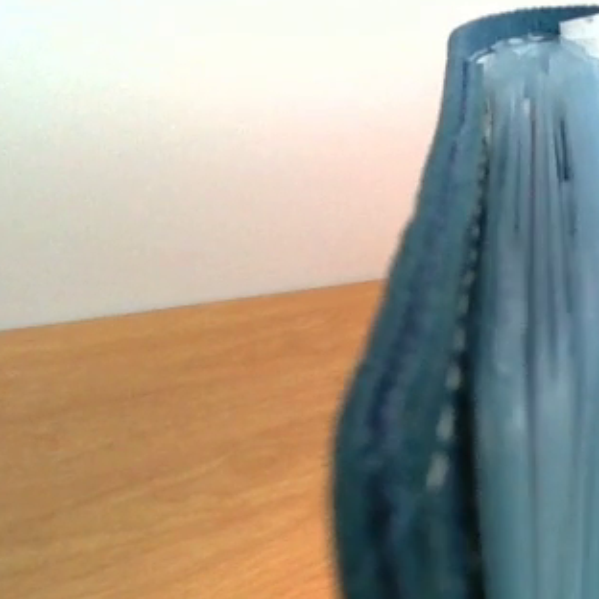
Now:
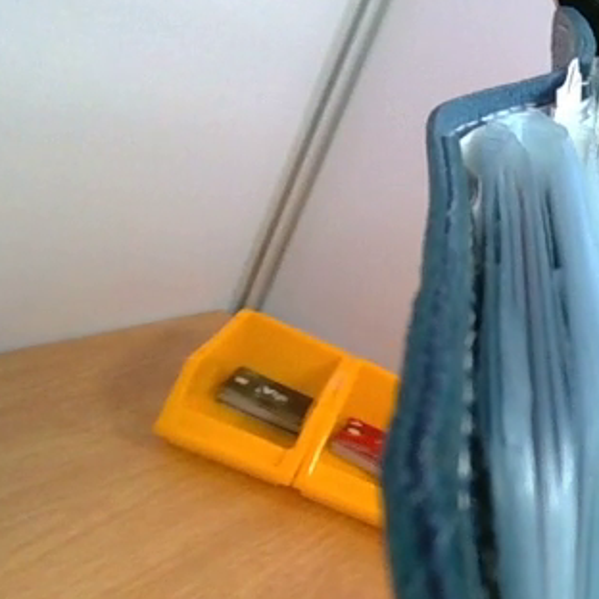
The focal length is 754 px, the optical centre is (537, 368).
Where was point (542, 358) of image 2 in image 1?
moved
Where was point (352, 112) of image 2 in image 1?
out of view
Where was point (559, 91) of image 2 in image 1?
moved
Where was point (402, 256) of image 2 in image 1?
out of view
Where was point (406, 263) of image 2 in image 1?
out of view
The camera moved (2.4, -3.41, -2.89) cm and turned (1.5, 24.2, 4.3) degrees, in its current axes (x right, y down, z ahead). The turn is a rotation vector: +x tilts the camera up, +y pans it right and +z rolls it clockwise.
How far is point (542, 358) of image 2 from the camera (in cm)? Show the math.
Match in image 1: it moved, so can't triangulate
Estimated depth: about 6.4 cm
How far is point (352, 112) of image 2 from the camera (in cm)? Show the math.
Match in image 1: out of view, so can't triangulate
Estimated depth: about 84.5 cm
